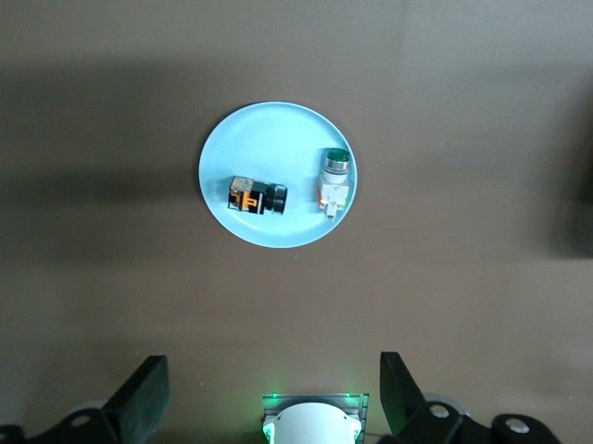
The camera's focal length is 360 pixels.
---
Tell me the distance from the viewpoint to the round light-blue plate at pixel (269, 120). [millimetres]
It's 401mm away.
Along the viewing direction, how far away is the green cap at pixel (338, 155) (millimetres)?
It's 402mm away.
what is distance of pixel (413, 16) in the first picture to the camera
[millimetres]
I'd say 351mm.
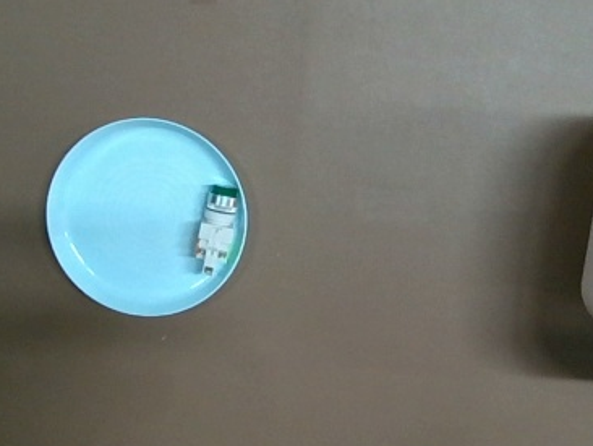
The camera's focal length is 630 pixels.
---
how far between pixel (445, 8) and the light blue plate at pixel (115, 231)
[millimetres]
Around 362mm.
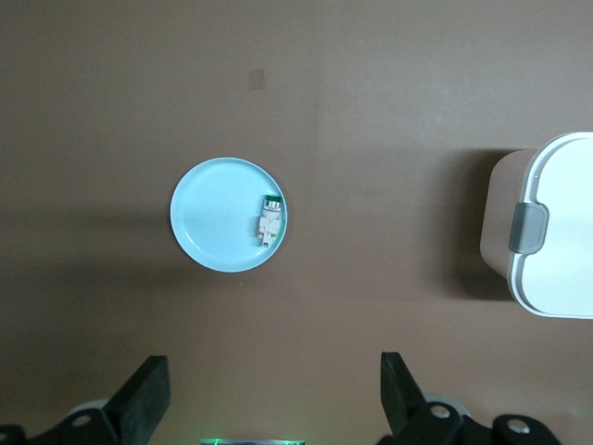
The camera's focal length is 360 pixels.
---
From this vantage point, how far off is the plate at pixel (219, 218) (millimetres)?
About 585mm from the camera.
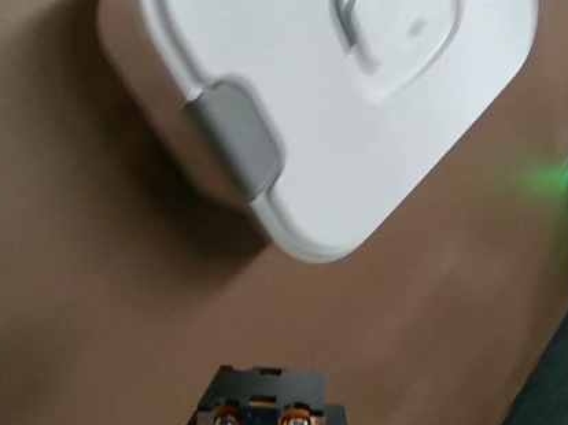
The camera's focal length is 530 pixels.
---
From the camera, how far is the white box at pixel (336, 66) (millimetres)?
I'd estimate 331mm.
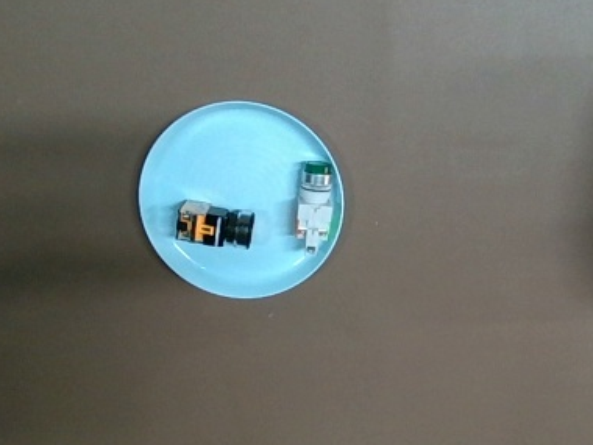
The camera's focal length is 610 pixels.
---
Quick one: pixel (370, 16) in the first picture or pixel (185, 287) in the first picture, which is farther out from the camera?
Pixel (185, 287) in the first picture, I'd say.
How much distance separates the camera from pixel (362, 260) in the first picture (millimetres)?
Approximately 501mm.
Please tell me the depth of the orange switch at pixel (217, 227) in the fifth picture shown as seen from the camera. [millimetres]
Roughly 542mm from the viewpoint.
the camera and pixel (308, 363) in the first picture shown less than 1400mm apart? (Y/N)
Y
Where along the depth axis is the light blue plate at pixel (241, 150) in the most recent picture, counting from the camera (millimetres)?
Depth: 558mm.
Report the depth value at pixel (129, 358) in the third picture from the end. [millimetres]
Roughly 634mm from the viewpoint.
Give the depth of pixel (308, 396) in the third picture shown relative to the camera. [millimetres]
The camera is 657mm from pixel (308, 396) in the third picture shown.
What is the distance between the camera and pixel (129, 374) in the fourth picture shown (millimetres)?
About 436mm.
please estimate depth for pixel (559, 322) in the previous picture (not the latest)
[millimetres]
Looks like 942mm.
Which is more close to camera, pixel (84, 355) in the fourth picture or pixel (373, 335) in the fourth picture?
Should be pixel (84, 355) in the fourth picture.
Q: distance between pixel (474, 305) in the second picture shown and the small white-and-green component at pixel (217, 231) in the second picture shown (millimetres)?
About 261mm apart.
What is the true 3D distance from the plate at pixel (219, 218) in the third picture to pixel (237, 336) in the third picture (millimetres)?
I get 213mm.
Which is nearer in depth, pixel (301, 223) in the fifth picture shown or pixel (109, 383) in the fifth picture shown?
Pixel (301, 223) in the fifth picture shown is closer.
